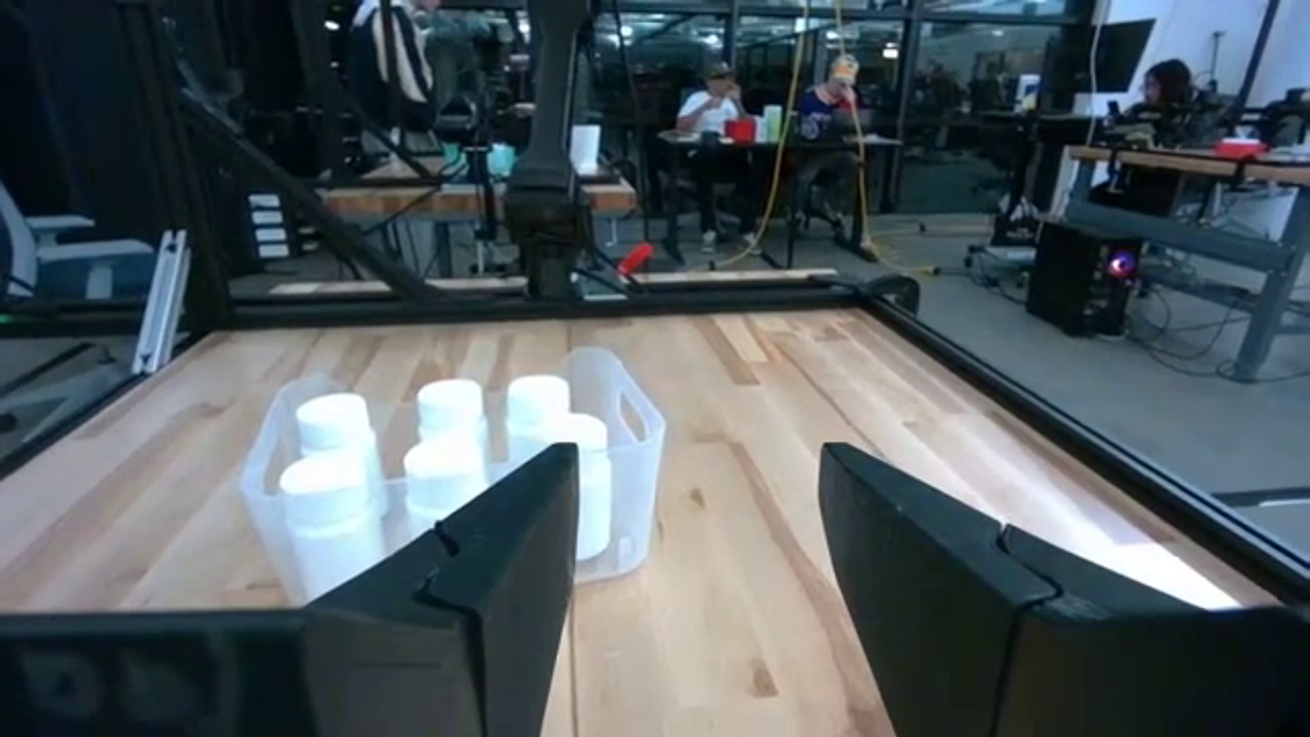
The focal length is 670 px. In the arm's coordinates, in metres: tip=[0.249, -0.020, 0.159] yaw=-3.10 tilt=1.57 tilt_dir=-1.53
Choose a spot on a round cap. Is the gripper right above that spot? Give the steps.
Round cap: pixel (334, 426)
Where the gripper would land: below the picture
Gap right in the picture ≈ -0.152 m
Gap up in the picture ≈ 0.170 m
Picture right, in the arm's axes = (cos(yaw), sin(yaw)) = (cos(-3.10), sin(-3.10)) = (-0.999, -0.042)
Picture up, in the arm's axes = (-sin(yaw), cos(yaw)) = (0.042, -0.999)
Move = gap right * picture right + gap up * picture up = -0.152 * (-0.999, -0.042) + 0.170 * (0.042, -0.999) = (0.159, -0.163) m
Target = tip + move = (0.249, -0.020) + (0.159, -0.163) = (0.408, -0.183) m
Distance to move = sqrt(0.159^2 + (-0.163)^2) = 0.228 m
Lined up (within 0.02 m)? 0.228 >= 0.02, so no
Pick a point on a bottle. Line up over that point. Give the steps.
Bottle: pixel (334, 523)
Where the gripper would land: below the picture
Gap right in the picture ≈ -0.148 m
Gap up in the picture ≈ 0.146 m
Picture right, in the arm's axes = (cos(yaw), sin(yaw)) = (cos(-3.10), sin(-3.10)) = (-0.999, -0.042)
Picture up, in the arm's axes = (-sin(yaw), cos(yaw)) = (0.042, -0.999)
Move = gap right * picture right + gap up * picture up = -0.148 * (-0.999, -0.042) + 0.146 * (0.042, -0.999) = (0.154, -0.140) m
Target = tip + move = (0.249, -0.020) + (0.154, -0.140) = (0.403, -0.160) m
Distance to move = sqrt(0.154^2 + (-0.140)^2) = 0.208 m
Lined up before moving (within 0.02 m)? 0.208 >= 0.02, so no
